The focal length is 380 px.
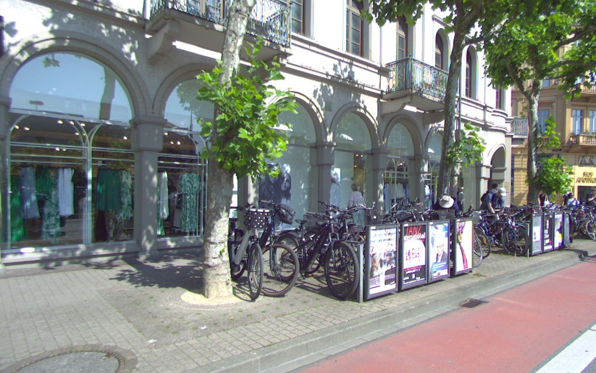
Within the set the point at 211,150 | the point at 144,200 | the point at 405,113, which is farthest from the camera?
the point at 405,113

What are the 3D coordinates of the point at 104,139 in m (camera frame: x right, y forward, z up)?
(-6.41, 12.77, 1.48)

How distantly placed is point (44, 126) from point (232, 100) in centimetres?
849

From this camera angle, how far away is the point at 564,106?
109ft

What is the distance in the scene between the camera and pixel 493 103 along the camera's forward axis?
59.3 feet

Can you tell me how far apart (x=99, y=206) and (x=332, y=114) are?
6412 mm

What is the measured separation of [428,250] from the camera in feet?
19.2

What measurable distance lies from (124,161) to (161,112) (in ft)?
4.30

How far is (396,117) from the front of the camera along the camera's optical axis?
42.4 feet

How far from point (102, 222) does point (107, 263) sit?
117 inches

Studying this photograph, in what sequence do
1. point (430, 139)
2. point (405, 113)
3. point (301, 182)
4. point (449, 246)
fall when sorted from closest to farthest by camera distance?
point (449, 246), point (301, 182), point (405, 113), point (430, 139)

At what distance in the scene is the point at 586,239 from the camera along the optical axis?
12050mm

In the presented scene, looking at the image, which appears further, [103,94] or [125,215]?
[125,215]

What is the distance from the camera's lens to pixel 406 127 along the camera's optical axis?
13.9m

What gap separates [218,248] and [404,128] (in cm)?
1057

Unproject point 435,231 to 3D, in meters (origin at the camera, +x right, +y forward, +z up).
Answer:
(2.18, 6.00, -0.68)

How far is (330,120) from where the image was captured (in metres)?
11.0

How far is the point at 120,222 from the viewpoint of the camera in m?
9.69

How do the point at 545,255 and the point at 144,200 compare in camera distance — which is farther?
the point at 545,255

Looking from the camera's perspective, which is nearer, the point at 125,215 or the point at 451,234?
the point at 451,234

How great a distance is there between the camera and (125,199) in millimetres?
8279

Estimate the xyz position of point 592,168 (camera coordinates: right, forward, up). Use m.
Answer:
(25.62, 33.08, 1.49)

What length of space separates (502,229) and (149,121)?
9.26 m
